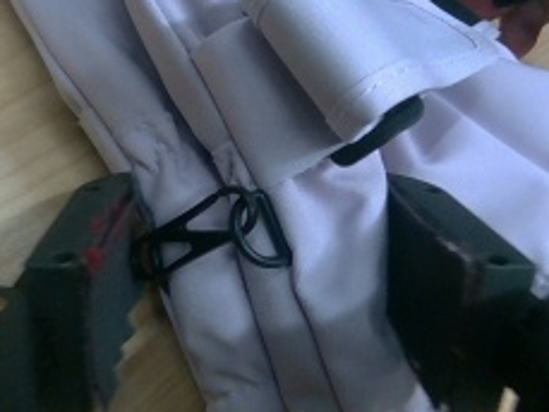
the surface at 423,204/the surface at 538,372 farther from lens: The surface at 423,204.
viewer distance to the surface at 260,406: 9.0 cm.
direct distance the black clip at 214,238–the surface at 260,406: 3.0 cm.
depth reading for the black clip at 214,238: 8.9 cm.
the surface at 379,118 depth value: 8.4 cm.
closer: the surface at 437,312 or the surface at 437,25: The surface at 437,312.
